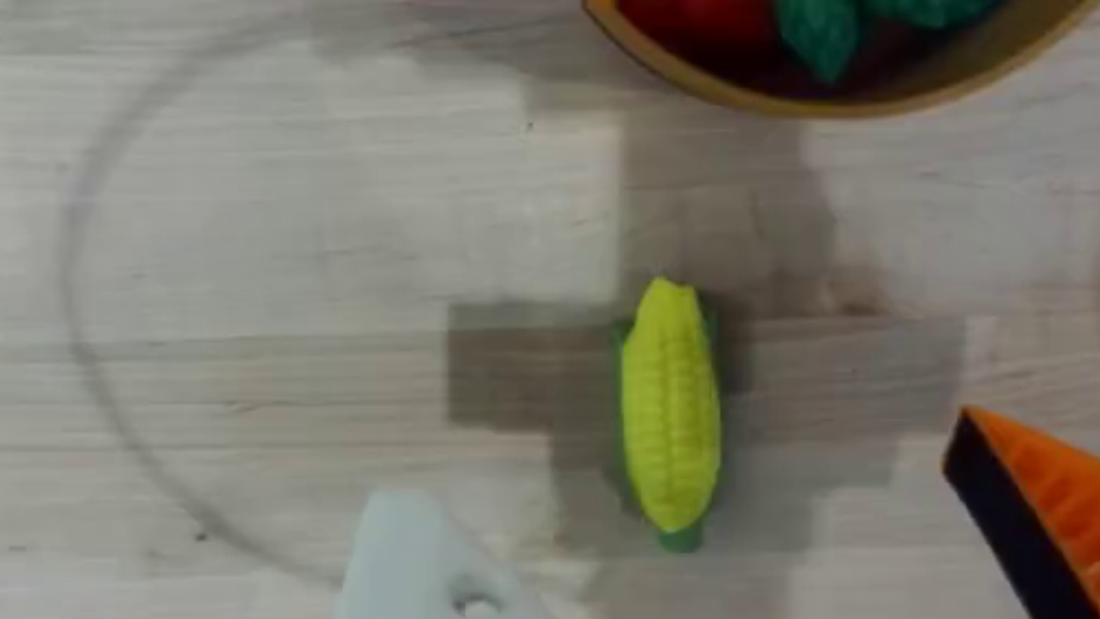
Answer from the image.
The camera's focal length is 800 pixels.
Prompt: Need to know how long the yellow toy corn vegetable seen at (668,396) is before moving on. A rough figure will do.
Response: About 9 cm

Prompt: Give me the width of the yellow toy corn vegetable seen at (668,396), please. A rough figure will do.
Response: About 3 cm

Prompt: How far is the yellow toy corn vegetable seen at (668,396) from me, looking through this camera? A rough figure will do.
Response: About 26 cm

